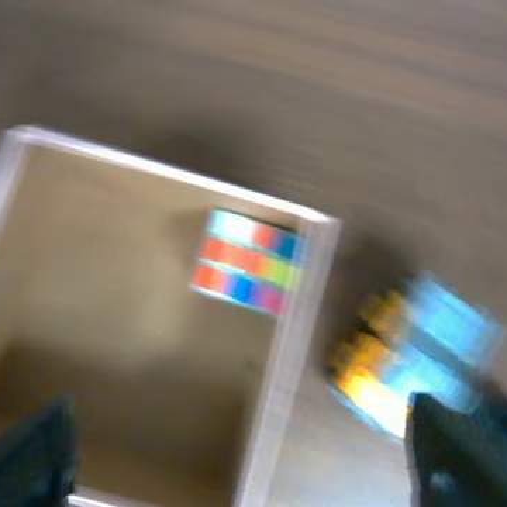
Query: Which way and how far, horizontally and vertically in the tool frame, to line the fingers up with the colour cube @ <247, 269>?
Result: Right by 0.4in; down by 2.6in.
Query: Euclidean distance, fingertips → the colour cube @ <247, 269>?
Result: 8.3in.
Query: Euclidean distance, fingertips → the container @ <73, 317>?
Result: 11.1in.
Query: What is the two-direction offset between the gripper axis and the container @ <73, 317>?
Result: Left by 4.7in; down by 4.7in.
